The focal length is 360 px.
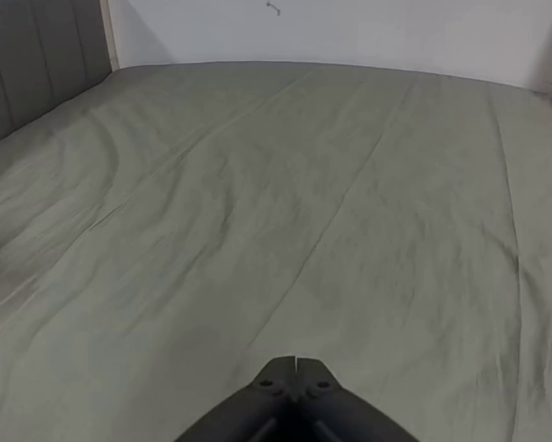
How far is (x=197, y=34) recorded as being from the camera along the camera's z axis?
3.476 ft

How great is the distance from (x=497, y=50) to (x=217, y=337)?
3.597 feet

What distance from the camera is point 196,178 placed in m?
0.50

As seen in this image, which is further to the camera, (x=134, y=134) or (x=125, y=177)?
(x=134, y=134)

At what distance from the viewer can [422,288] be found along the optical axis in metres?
0.33

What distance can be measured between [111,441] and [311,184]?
0.37 m

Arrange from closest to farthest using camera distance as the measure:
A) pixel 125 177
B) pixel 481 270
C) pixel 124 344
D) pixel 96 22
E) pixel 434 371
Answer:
pixel 434 371, pixel 124 344, pixel 481 270, pixel 125 177, pixel 96 22

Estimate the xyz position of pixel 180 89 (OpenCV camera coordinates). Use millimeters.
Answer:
(-243, -327, 853)

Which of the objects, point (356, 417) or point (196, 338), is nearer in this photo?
point (356, 417)

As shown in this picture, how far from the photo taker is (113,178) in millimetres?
511

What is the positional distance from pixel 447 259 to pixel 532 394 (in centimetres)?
16.7

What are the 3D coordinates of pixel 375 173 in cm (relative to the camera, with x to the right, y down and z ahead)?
(13.9, -6.6, 49.4)

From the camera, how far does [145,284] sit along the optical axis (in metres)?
0.35

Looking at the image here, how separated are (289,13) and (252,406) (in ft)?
3.63

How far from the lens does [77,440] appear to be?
218 mm

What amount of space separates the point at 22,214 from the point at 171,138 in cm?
28.3

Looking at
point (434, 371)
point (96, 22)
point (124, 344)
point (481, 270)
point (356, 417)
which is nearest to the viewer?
point (356, 417)

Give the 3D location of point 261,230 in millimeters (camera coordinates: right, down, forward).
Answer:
(-16, 11, 407)

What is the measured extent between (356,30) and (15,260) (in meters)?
1.01

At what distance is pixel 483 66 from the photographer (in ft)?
3.00

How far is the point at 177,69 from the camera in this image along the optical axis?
1028 mm

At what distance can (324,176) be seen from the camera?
493 mm

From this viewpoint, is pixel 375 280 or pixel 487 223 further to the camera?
pixel 487 223
